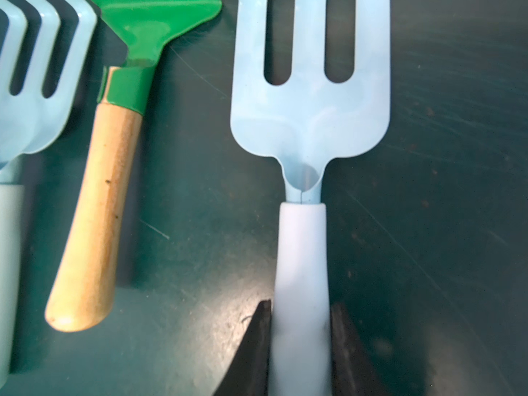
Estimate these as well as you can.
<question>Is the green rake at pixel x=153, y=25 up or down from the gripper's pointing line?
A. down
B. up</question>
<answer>B</answer>
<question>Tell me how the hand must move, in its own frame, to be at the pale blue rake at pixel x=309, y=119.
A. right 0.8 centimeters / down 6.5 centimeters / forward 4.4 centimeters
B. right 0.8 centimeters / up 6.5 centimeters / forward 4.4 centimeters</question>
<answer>B</answer>
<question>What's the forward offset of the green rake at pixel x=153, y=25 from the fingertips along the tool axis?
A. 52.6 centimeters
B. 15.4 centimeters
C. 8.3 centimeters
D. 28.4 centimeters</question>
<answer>C</answer>
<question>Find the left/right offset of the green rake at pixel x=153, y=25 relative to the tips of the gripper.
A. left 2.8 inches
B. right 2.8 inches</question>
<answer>A</answer>
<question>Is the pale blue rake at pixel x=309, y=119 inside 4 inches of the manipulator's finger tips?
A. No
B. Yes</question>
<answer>B</answer>
